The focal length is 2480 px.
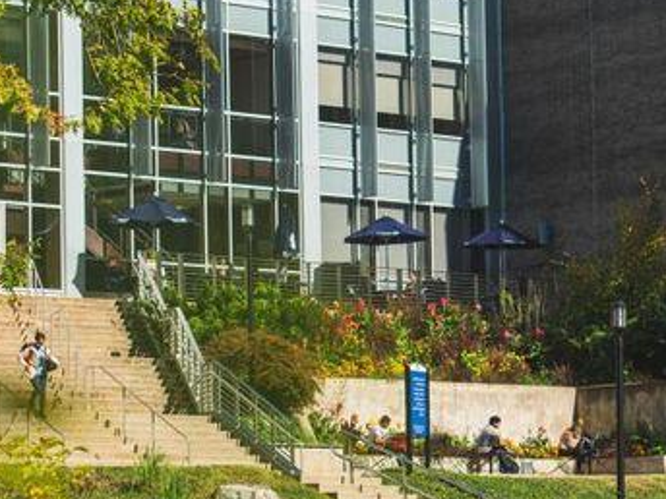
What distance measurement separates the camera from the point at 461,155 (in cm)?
6157

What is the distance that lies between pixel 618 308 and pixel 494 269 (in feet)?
85.9

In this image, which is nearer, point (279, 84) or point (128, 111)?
point (128, 111)

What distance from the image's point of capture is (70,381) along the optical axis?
4429 centimetres

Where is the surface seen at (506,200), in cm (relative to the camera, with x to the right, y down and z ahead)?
(432, -123, 6188)

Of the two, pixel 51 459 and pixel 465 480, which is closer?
pixel 51 459

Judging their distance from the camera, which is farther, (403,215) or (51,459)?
(403,215)

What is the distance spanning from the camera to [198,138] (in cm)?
5728

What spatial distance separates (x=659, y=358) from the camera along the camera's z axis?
171 feet

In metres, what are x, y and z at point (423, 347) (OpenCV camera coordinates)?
(1.84, 2.00, 50.69)

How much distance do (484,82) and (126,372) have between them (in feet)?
61.4

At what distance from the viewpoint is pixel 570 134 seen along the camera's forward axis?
60.4 m

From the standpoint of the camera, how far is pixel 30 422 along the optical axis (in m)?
34.7

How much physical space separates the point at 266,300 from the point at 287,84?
9032 mm

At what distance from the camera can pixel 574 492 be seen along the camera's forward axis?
41.7 meters

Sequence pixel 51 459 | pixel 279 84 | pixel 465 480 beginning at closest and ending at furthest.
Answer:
pixel 51 459 → pixel 465 480 → pixel 279 84

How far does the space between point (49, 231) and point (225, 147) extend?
18.5 feet

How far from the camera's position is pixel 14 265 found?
24.6m

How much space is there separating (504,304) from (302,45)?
8.75 metres

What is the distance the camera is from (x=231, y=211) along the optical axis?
56951 millimetres

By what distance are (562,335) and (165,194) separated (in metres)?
9.91

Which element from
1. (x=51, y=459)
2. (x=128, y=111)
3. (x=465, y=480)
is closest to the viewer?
(x=51, y=459)

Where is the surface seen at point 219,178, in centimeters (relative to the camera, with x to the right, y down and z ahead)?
(-261, -163, 5719)
